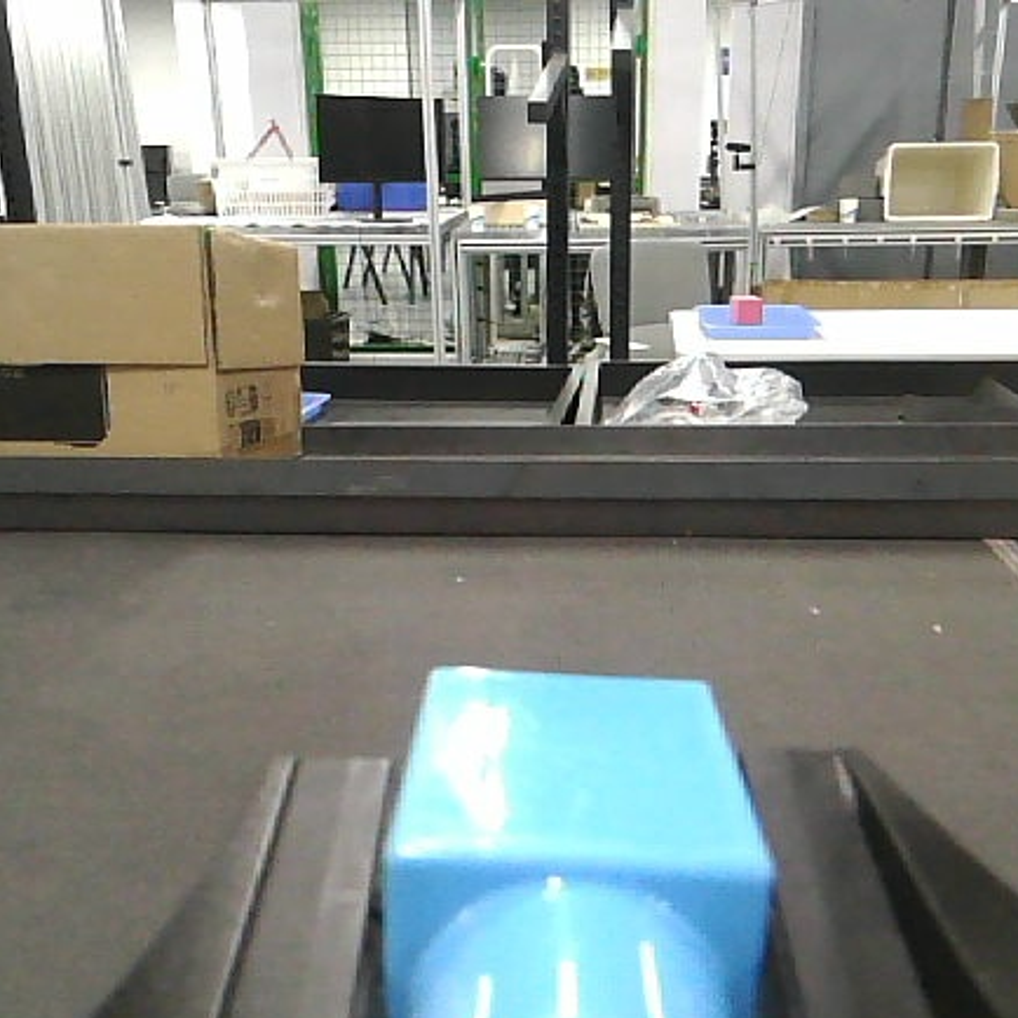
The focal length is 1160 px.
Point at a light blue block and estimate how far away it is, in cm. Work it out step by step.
Pixel: (578, 869)
Edges: (385, 897), (770, 897)
Size in pixels = 770 - 385 = 385 px
True size ≈ 2.8 cm
Depth = focal length · true size / size in pixels = 1160 · 2.8 / 385 = 8.4 cm
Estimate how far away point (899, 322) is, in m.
2.385
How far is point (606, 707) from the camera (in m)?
0.105
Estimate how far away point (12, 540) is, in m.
1.095
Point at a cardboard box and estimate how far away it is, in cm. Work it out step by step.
Pixel: (36, 341)
Edges: (56, 226), (56, 453)
Size in pixels = 453 - 226 = 227 px
True size ≈ 21.1 cm
Depth = focal length · true size / size in pixels = 1160 · 21.1 / 227 = 107.8 cm
